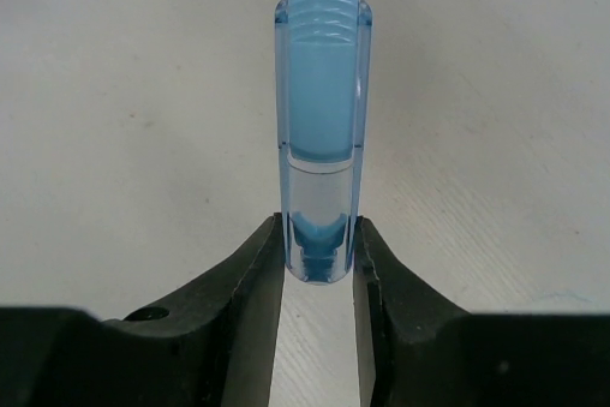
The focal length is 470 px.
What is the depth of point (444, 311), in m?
0.077
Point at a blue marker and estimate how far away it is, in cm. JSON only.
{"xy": [322, 21], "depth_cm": 12.4}
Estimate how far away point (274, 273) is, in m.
0.116
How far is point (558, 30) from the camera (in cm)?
31.4
